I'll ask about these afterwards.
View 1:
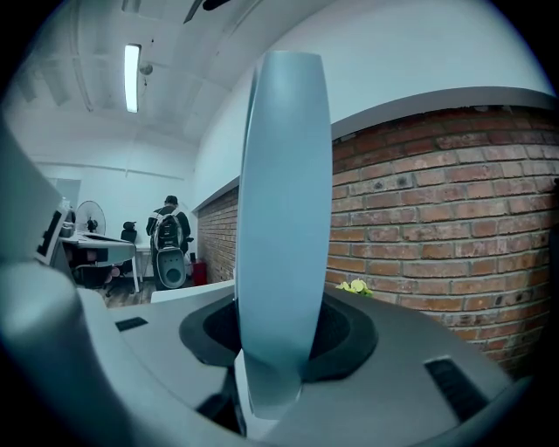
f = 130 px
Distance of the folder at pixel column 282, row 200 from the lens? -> roughly 6.1 centimeters
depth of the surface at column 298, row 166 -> roughly 6.1 centimeters
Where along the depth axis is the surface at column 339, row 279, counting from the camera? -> roughly 49.1 centimeters
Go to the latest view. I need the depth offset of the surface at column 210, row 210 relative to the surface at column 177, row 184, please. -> roughly -52.9 centimeters
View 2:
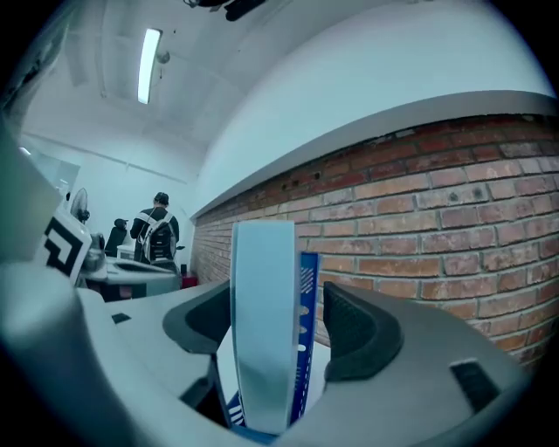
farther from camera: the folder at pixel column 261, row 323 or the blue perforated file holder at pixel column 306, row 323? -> the blue perforated file holder
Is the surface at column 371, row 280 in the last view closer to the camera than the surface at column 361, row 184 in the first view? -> yep
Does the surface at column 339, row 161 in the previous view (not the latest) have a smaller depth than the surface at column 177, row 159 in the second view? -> yep
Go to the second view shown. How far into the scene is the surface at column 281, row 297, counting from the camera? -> roughly 6.6 centimeters
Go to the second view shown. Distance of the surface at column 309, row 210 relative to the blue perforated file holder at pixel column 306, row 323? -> roughly 39.3 centimeters
